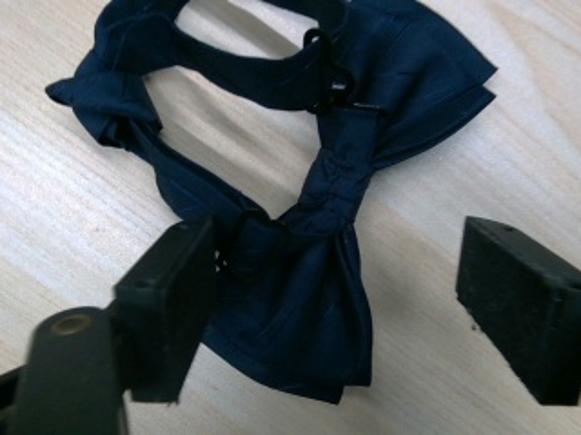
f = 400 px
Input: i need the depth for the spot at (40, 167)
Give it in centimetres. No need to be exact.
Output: ~12 centimetres.
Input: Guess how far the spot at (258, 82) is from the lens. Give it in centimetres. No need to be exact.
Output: ~10 centimetres.
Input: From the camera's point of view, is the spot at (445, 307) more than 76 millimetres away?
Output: Yes.
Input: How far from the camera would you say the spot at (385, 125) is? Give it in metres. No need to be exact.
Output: ~0.11 metres.
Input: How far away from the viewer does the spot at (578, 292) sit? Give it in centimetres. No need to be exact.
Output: ~6 centimetres.
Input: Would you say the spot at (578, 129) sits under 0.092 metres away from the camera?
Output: No.
